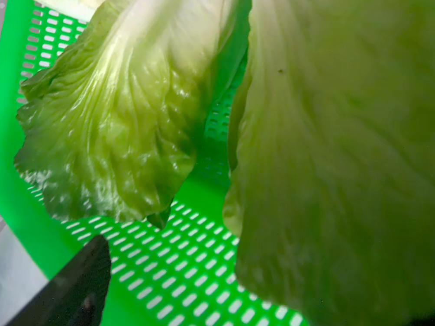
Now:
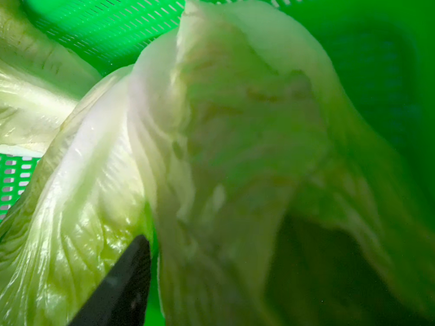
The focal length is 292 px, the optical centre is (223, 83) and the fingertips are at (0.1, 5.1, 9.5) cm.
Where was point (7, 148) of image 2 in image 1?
out of view
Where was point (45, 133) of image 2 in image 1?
out of view
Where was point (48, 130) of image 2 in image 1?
out of view
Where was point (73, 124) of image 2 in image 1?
out of view
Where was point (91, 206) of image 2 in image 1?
[161, 50]
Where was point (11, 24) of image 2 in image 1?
out of view
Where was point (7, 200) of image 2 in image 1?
[46, 57]
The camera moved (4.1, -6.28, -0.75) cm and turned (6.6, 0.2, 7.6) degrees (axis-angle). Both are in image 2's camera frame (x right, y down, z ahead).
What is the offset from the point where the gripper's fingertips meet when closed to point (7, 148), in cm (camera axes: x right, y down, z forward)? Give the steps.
Match in image 1: out of view, so can't triangulate
Depth by eye ≈ 22.4 cm
Right of the camera ≈ -16.6 cm
Down from the camera ≈ 4.6 cm
Offset = (right, down, depth) - fingertips = (-16.6, 4.6, 22.4) - (0.1, 5.1, 9.5) = (-16.7, -0.5, 12.9) cm
If I closed now, would that point be between the fingertips? no
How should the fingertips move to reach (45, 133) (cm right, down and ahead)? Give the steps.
Match in image 1: out of view, so can't triangulate
Depth by eye ≈ 22.1 cm
Right of the camera ≈ -13.5 cm
Down from the camera ≈ 3.5 cm
Offset = (right, down, depth) - fingertips = (-13.5, 3.5, 22.1) - (0.1, 5.1, 9.5) = (-13.6, -1.6, 12.6) cm
If I closed now, would that point be between the fingertips? no
